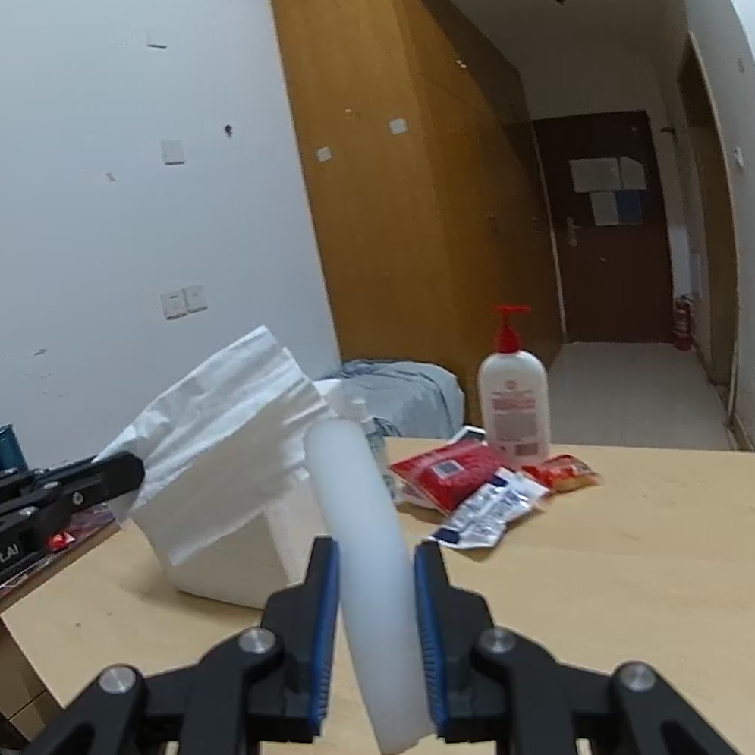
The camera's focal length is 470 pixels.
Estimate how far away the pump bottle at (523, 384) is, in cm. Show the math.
Actual size: about 8.5 cm
Endpoints: (477, 389), (548, 382)
Size in the image = sqrt((548 - 477)^2 + (389 - 382)^2) = 71 px
Depth = focal length * actual size / size in the image = 470 * 8.5 / 71 = 56.3 cm
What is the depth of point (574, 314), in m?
3.836
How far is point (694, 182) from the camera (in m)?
2.199
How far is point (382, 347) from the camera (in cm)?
200.5
